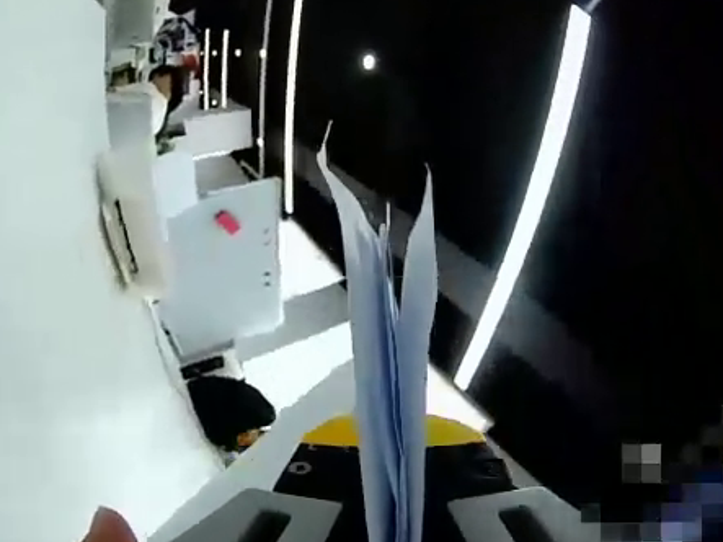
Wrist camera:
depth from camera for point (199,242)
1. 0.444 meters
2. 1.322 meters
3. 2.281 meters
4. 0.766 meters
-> 2
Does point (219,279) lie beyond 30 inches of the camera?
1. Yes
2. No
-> 1
